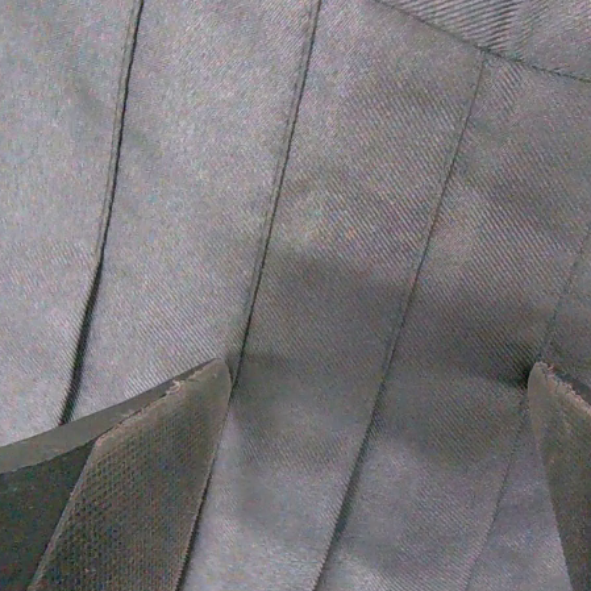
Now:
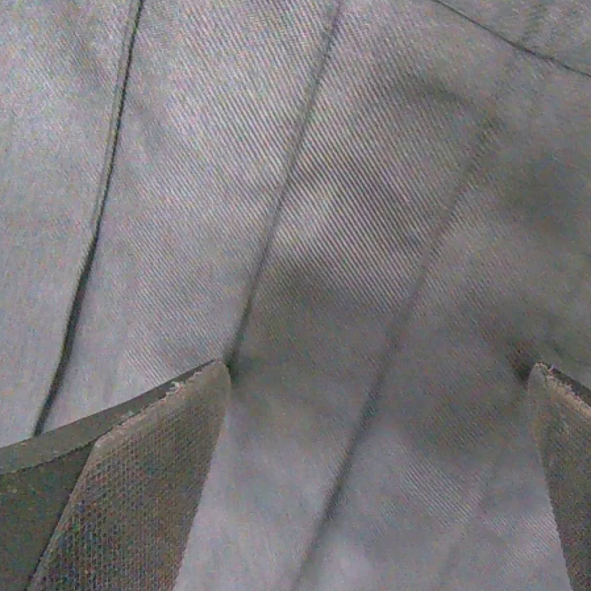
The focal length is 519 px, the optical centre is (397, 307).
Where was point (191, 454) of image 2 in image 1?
on the gripper
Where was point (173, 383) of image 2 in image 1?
on the gripper
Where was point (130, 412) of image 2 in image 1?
on the gripper
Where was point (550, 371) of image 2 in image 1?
on the gripper
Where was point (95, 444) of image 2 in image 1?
on the gripper
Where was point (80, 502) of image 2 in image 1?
on the gripper
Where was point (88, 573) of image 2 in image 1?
on the gripper
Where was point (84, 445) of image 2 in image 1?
on the gripper
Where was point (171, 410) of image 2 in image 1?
on the gripper
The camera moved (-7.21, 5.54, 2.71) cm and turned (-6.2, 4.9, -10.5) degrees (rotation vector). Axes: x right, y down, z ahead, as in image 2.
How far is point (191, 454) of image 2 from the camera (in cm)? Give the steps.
Match in image 1: it moves with the camera, so can't triangulate
Depth by eye ~ 12.3 cm
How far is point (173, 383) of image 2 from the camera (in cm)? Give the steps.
Match in image 1: it moves with the camera, so can't triangulate
Depth by eye ~ 12.0 cm
